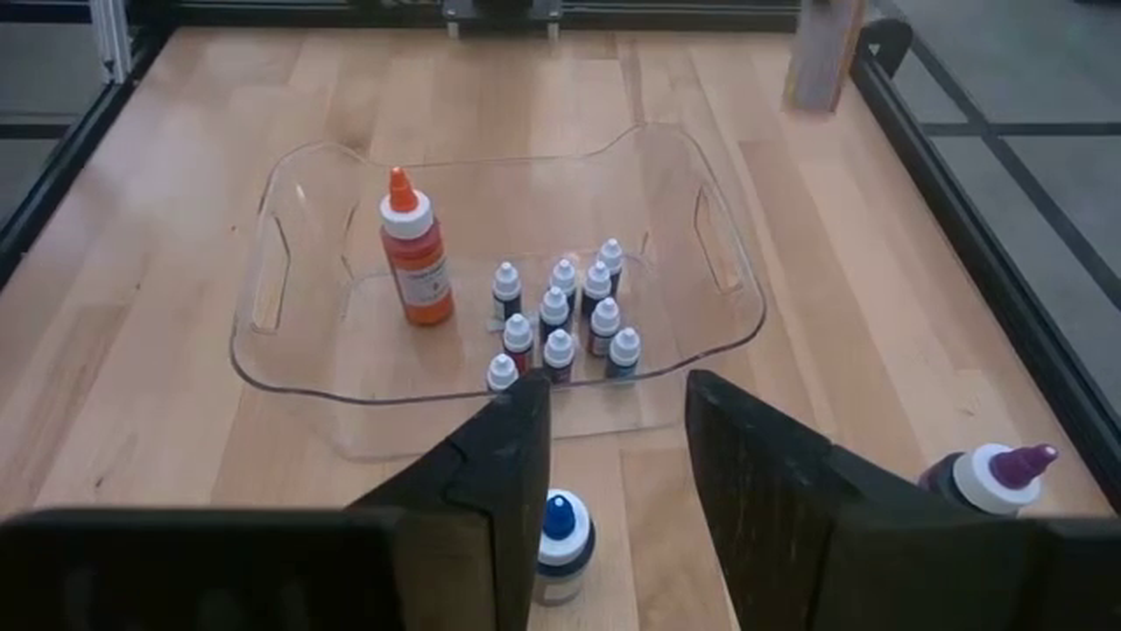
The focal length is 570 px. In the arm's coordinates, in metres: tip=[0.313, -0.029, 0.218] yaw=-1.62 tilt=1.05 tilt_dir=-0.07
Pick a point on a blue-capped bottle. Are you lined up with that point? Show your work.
Blue-capped bottle: at (559, 547)
Going straight down, the gripper lands: below the picture
Gap right in the picture ~ -0.006 m
Gap up in the picture ~ 0.020 m
Picture right, in the arm's axes = (cos(yaw), sin(yaw)) = (cos(-1.62), sin(-1.62)) = (-0.049, -0.999)
Picture up, in the arm's axes = (-sin(yaw), cos(yaw)) = (0.999, -0.049)
Move = gap right * picture right + gap up * picture up = -0.006 * (-0.049, -0.999) + 0.020 * (0.999, -0.049) = (0.020, 0.005) m
New position = tip + move = (0.313, -0.029) + (0.020, 0.005) = (0.333, -0.024) m
Distance to move = sqrt(0.020**2 + 0.005**2) = 0.021 m
Lined up (within 0.02 m)? 0.021 >= 0.02, so no
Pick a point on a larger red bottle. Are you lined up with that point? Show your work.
Larger red bottle: at (415, 255)
Going straight down, the gripper lands: below the picture
Gap right in the picture ~ -0.090 m
Gap up in the picture ~ 0.185 m
Picture right, in the arm's axes = (cos(yaw), sin(yaw)) = (cos(-1.62), sin(-1.62)) = (-0.049, -0.999)
Picture up, in the arm's axes = (-sin(yaw), cos(yaw)) = (0.999, -0.049)
Move = gap right * picture right + gap up * picture up = -0.090 * (-0.049, -0.999) + 0.185 * (0.999, -0.049) = (0.189, 0.081) m
New position = tip + move = (0.313, -0.029) + (0.189, 0.081) = (0.502, 0.052) m
Distance to move = sqrt(0.189**2 + 0.081**2) = 0.206 m
Lined up (within 0.02 m)? 0.206 >= 0.02, so no
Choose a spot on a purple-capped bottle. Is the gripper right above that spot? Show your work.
Purple-capped bottle: at (987, 477)
Going straight down, the gripper lands: below the picture
Gap right in the picture ~ 0.186 m
Gap up in the picture ~ 0.050 m
Picture right, in the arm's axes = (cos(yaw), sin(yaw)) = (cos(-1.62), sin(-1.62)) = (-0.049, -0.999)
Picture up, in the arm's axes = (-sin(yaw), cos(yaw)) = (0.999, -0.049)
Move = gap right * picture right + gap up * picture up = 0.186 * (-0.049, -0.999) + 0.050 * (0.999, -0.049) = (0.041, -0.188) m
New position = tip + move = (0.313, -0.029) + (0.041, -0.188) = (0.354, -0.217) m
Distance to move = sqrt(0.041**2 + (-0.188)**2) = 0.192 m
Lined up (within 0.02 m)? 0.192 >= 0.02, so no
